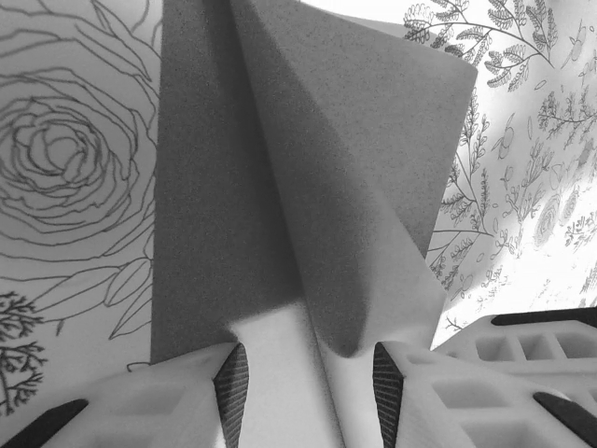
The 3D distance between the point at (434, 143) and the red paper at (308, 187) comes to 5.5 centimetres.
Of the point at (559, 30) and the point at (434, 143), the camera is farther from the point at (559, 30).
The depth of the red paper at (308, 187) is 8.5 centimetres.
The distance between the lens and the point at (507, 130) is 15.3 centimetres.
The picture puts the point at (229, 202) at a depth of 7.8 centimetres.
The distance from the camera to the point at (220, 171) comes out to 7.4 centimetres.
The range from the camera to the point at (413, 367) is 7.3 centimetres.
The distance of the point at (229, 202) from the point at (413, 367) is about 5.1 centimetres.
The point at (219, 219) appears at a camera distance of 7.8 centimetres.
